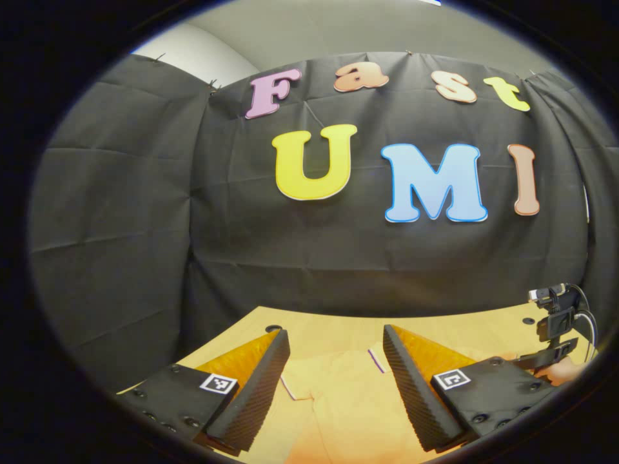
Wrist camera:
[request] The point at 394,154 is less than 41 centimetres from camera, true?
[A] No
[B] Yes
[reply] A
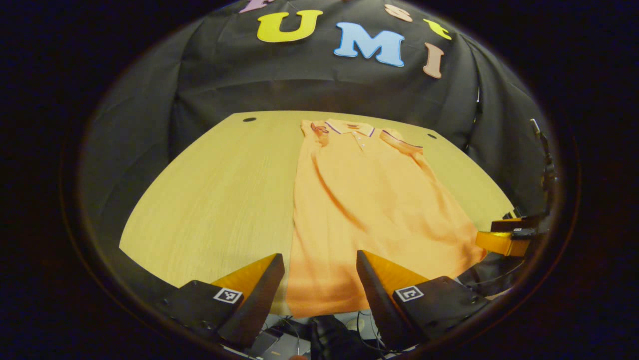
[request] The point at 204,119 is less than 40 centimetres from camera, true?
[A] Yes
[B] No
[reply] B
